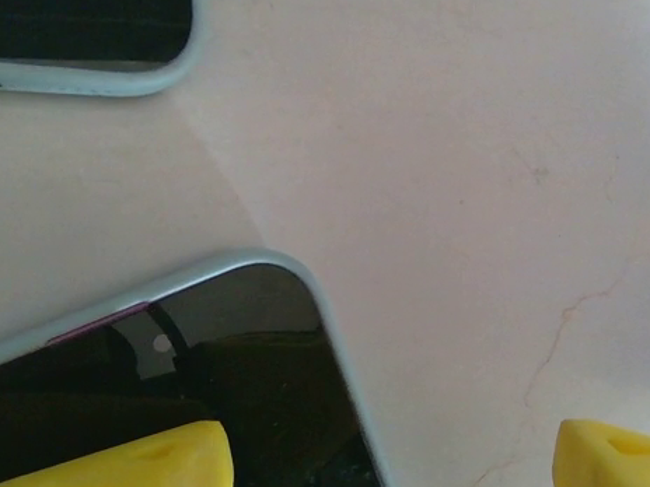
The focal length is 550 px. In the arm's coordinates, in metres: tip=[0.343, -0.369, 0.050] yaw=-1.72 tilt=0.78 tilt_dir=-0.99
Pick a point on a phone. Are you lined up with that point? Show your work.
Phone: at (230, 342)
Where the gripper would land if lowered straight down: (316, 415)
Error right in the picture ~ -0.018 m
Error up in the picture ~ 0.017 m
Picture right, in the arm's axes = (cos(yaw), sin(yaw)) = (cos(-1.72), sin(-1.72)) = (-0.149, -0.989)
Picture up, in the arm's axes = (-sin(yaw), cos(yaw)) = (0.989, -0.149)
Move = error right * picture right + error up * picture up = -0.018 * (-0.149, -0.989) + 0.017 * (0.989, -0.149) = (0.019, 0.015) m
Goal = tip + move = (0.343, -0.369) + (0.019, 0.015) = (0.362, -0.354) m
Distance to move = sqrt(0.019**2 + 0.015**2) = 0.024 m
Lined up (within 0.02 m)? 0.024 >= 0.02, so no
